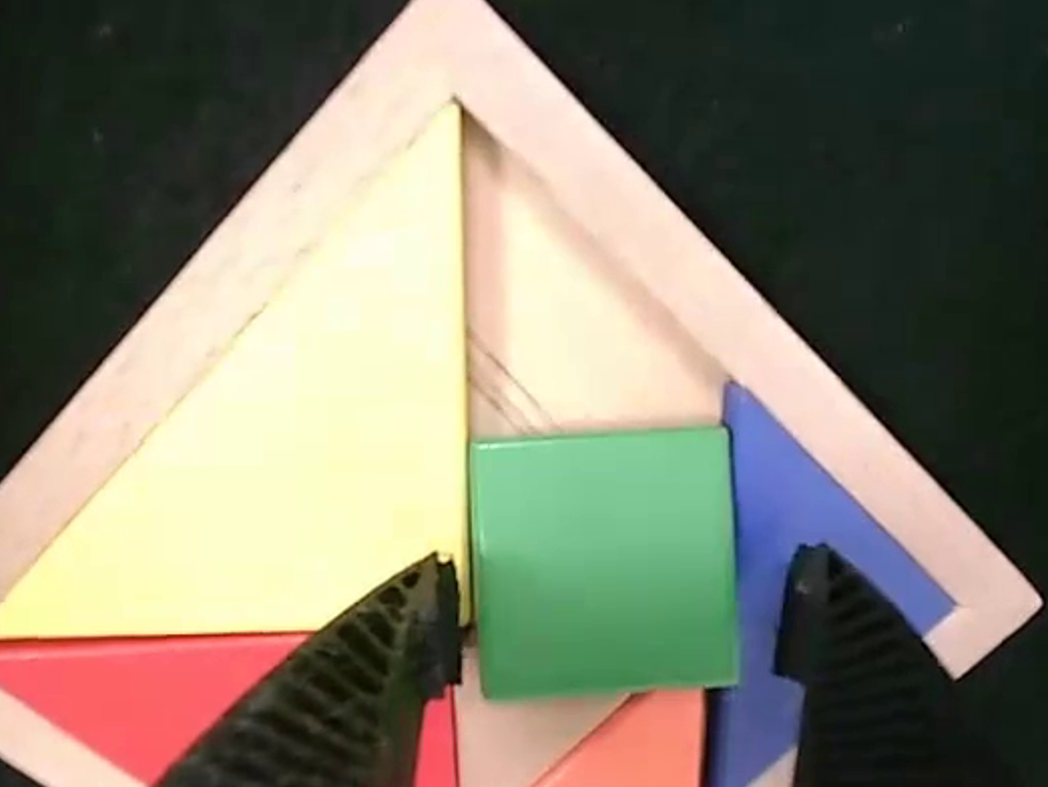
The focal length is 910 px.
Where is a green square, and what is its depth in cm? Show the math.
Location: (603, 535)
Opposite edges: (474, 571), (733, 555)
Apparent size = sqrt((733 - 474)**2 + (571 - 555)**2) = 259 px
Real size ~ 3.6 cm
Depth = focal length * real size / apparent size = 910 * 3.6 / 259 = 12.6 cm
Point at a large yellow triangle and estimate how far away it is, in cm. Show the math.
Location: (304, 474)
Opposite edges: (213, 367), (423, 554)
Apparent size = sqrt((423 - 213)**2 + (554 - 367)**2) = 281 px
Real size ~ 3.7 cm
Depth = focal length * real size / apparent size = 910 * 3.7 / 281 = 12.0 cm
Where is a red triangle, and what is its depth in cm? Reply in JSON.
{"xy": [135, 699], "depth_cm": 13.1}
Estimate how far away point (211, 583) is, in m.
0.126
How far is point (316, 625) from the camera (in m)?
0.129
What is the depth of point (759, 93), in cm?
12.1
